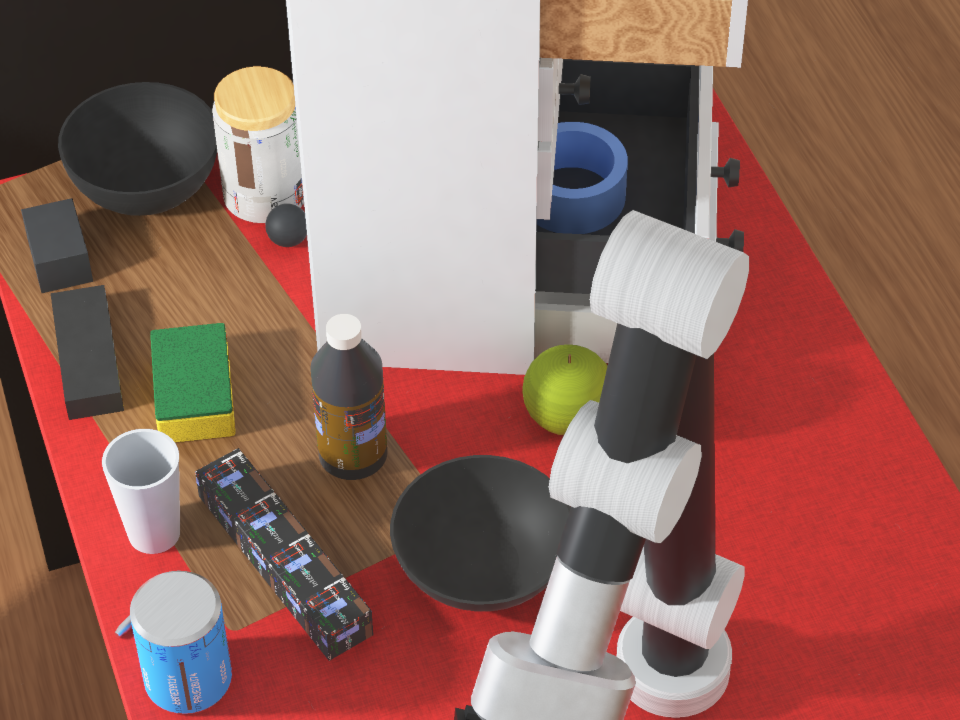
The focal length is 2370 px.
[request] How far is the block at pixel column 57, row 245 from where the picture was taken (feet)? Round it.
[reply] 7
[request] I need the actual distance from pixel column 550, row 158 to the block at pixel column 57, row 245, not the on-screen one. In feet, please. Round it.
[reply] 2
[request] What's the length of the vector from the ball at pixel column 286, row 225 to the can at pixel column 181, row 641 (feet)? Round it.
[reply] 2
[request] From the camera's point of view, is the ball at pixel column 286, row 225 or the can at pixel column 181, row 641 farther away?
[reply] ball
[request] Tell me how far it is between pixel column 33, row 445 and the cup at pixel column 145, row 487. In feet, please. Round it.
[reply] 3
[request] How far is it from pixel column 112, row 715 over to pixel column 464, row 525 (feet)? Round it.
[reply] 4
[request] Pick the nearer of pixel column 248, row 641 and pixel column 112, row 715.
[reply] pixel column 248, row 641
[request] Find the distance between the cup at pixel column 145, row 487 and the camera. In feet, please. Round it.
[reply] 7
